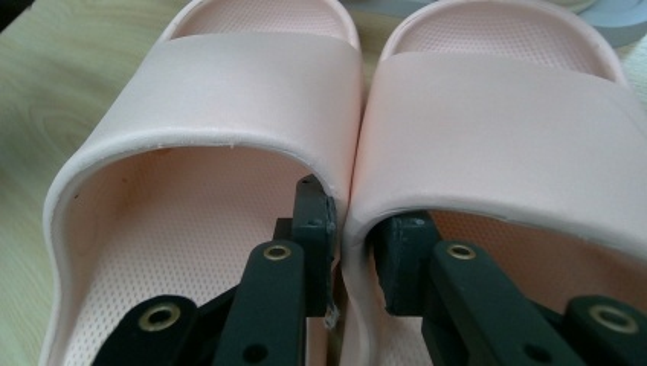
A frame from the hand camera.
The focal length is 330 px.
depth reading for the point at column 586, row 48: 5 inches.
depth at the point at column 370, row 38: 8 inches.
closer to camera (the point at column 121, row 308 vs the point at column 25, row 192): The point at column 121, row 308.
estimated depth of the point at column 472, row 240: 5 inches.
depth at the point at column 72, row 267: 4 inches.
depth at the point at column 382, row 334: 4 inches.
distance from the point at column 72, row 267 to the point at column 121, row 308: 1 inch.
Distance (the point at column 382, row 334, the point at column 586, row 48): 5 inches.
